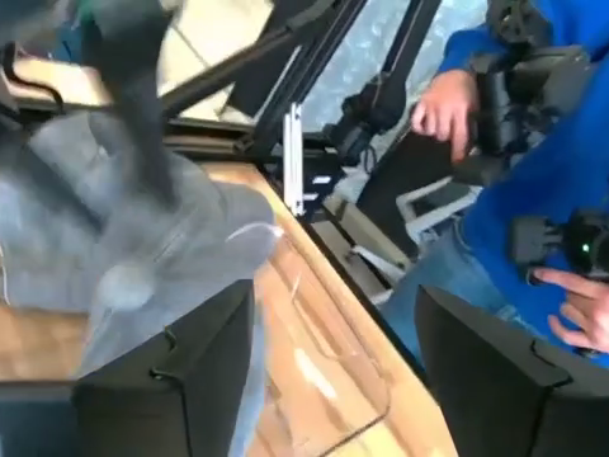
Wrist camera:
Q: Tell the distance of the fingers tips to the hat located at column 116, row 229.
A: 25.2 centimeters.
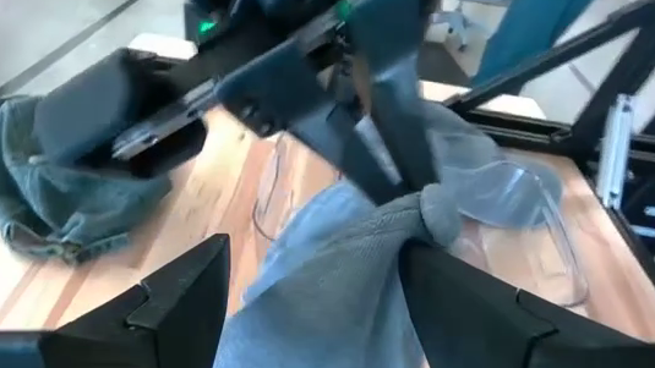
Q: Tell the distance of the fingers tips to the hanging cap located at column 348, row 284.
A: 1.0 centimeters.
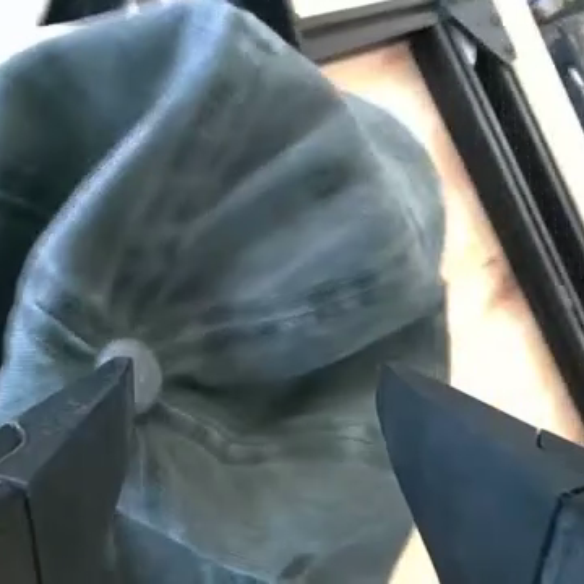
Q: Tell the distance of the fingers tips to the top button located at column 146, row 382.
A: 2.7 centimeters.
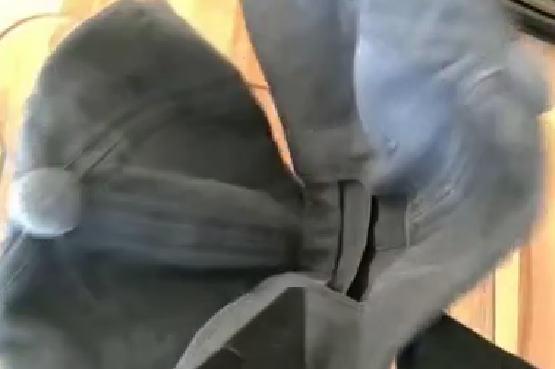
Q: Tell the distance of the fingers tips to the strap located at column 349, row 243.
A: 4.3 centimeters.
